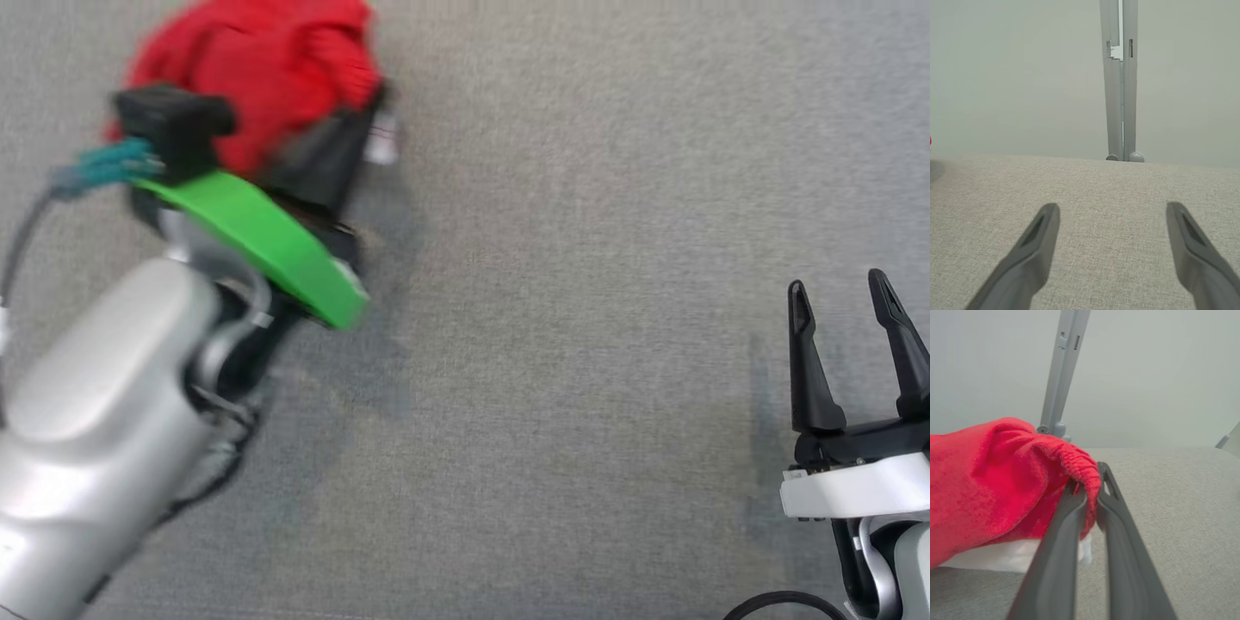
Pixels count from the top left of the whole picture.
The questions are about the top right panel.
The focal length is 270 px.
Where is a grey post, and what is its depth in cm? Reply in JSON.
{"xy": [1114, 74], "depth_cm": 61.6}
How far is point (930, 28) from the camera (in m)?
0.655
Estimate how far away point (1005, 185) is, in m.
0.331
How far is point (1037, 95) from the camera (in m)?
0.680
